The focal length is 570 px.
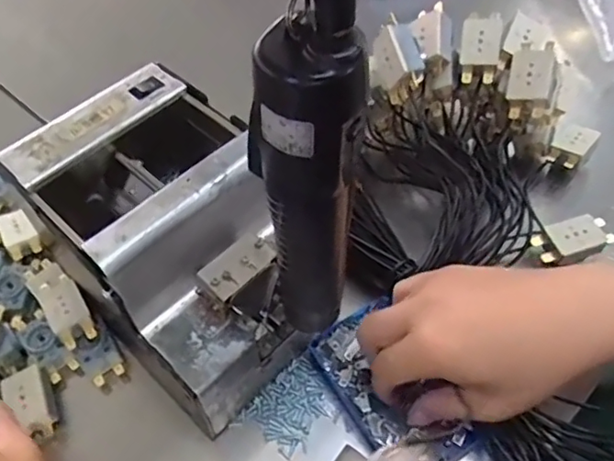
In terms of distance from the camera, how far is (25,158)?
33.3cm

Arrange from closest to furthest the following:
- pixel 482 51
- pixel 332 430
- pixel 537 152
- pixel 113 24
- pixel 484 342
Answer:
pixel 484 342, pixel 332 430, pixel 482 51, pixel 537 152, pixel 113 24

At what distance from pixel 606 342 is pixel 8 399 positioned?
364 millimetres

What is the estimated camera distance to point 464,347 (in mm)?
321

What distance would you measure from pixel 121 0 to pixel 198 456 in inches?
19.38

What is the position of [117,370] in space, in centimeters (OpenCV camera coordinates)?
(-13.4, 9.9, 40.3)

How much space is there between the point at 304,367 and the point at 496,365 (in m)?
0.137

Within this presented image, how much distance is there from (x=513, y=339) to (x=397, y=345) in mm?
64

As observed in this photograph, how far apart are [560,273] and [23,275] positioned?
377mm

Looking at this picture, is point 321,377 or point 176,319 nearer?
point 176,319

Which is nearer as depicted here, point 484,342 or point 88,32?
point 484,342

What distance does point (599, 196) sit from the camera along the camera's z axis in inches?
28.03

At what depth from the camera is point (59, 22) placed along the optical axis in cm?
63.6

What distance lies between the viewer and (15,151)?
13.24 inches

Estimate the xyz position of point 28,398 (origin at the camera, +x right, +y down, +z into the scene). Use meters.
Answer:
(-0.186, 0.112, 0.377)

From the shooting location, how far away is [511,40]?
0.447m

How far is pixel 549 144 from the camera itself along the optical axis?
19.14 inches

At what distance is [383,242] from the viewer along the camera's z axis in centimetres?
43.1

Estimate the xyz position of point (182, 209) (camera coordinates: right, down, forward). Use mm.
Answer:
(-69, -11, 312)

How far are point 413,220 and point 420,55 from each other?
154mm

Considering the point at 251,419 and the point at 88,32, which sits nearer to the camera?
the point at 251,419

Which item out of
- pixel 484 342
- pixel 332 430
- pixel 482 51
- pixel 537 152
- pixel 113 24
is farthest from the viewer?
pixel 113 24

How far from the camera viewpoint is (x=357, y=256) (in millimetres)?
421
